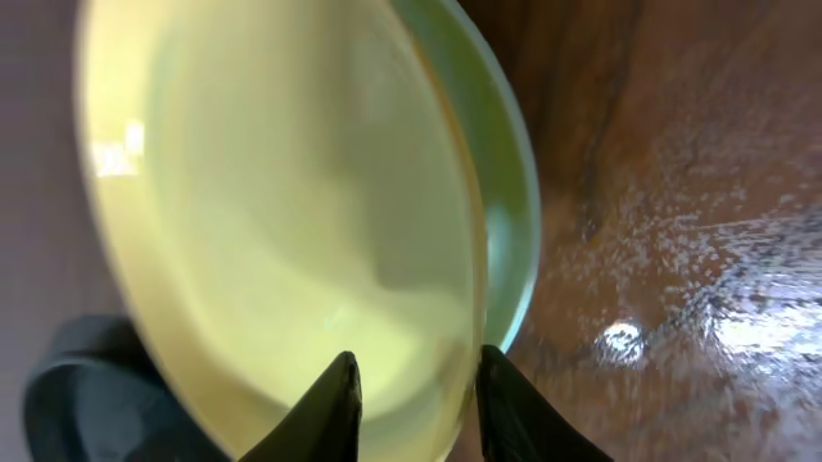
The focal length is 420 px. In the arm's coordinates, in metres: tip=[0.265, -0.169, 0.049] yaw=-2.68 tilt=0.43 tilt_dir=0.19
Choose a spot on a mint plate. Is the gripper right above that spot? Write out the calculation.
Mint plate: pixel (516, 220)
Where the gripper would land: (470, 290)
Gap right in the picture ≈ 0.012 m
Gap up in the picture ≈ 0.025 m
Picture right, in the arm's axes = (cos(yaw), sin(yaw)) = (cos(-2.68), sin(-2.68)) = (-0.895, -0.445)
Picture up, in the arm's axes = (-sin(yaw), cos(yaw)) = (0.445, -0.895)
Move = gap right · picture right + gap up · picture up = 0.012 · (-0.895, -0.445) + 0.025 · (0.445, -0.895) = (0.000, -0.028) m
Goal = tip + move = (0.265, -0.169) + (0.000, -0.028) = (0.265, -0.197) m
Distance to move = √(0.000² + (-0.028)²) = 0.028 m
Lined up (within 0.02 m)? 0.028 ≥ 0.02, so no
